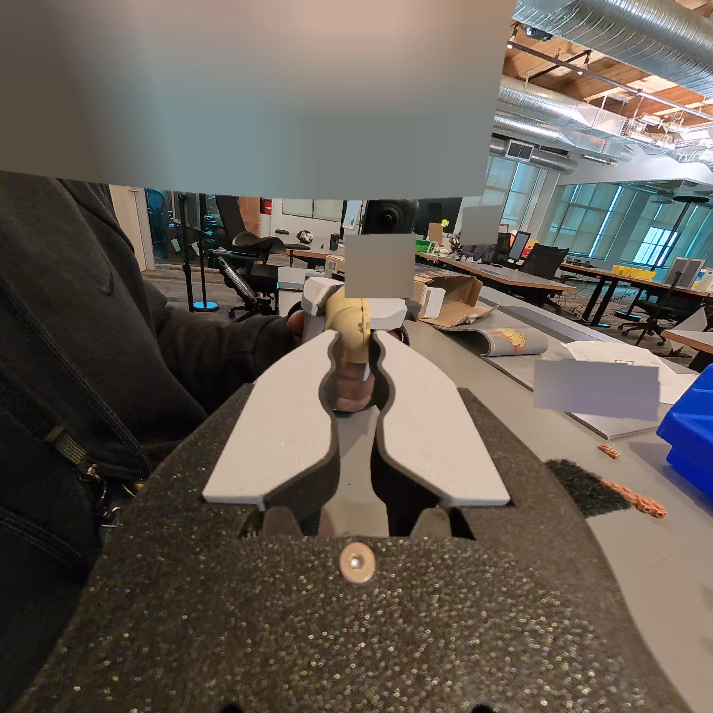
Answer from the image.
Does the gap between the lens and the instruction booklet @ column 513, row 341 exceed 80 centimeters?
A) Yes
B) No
B) No

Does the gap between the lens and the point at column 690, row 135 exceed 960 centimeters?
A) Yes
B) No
B) No

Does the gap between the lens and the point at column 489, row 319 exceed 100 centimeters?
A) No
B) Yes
A) No

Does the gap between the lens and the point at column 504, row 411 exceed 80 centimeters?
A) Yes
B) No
B) No

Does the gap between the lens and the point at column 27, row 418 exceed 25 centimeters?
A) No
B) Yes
A) No

